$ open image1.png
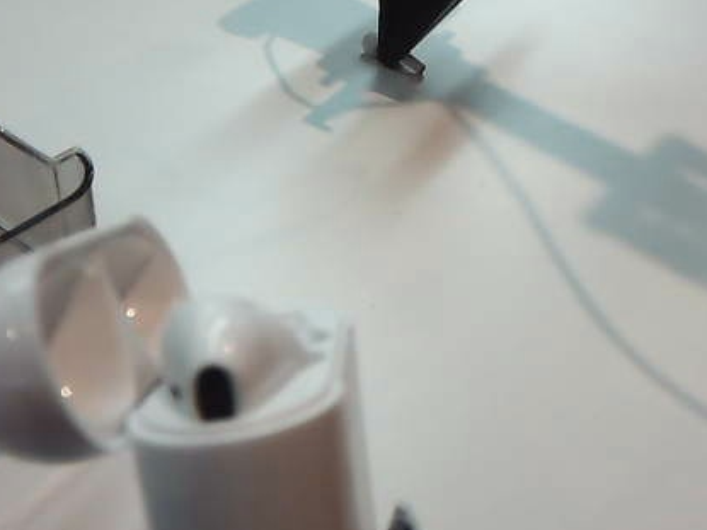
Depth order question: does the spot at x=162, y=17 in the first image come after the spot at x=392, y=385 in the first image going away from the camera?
yes
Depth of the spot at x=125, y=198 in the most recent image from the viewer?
35 cm
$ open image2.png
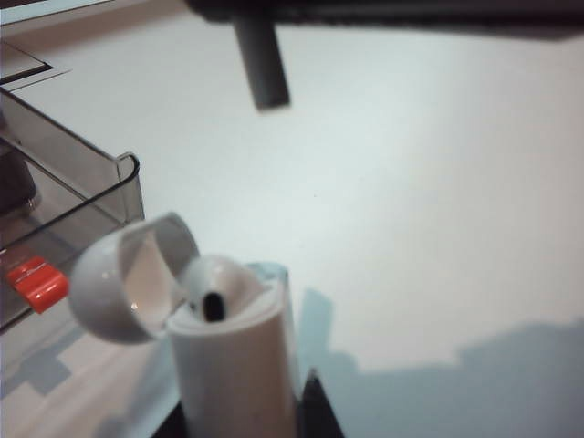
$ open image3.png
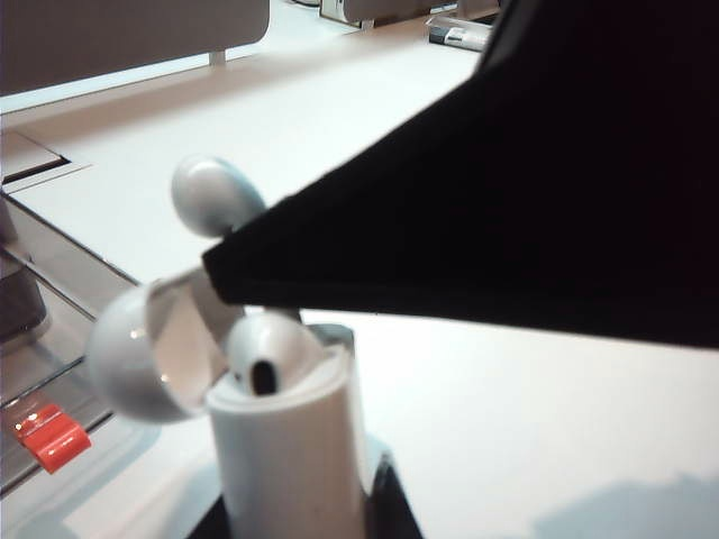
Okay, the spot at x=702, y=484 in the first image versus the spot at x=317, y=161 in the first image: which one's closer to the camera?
the spot at x=702, y=484 in the first image
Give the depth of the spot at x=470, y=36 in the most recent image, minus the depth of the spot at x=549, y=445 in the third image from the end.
72 cm
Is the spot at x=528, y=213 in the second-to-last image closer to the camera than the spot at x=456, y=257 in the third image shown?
no
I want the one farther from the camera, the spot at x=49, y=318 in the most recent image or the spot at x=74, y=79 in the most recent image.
the spot at x=74, y=79 in the most recent image
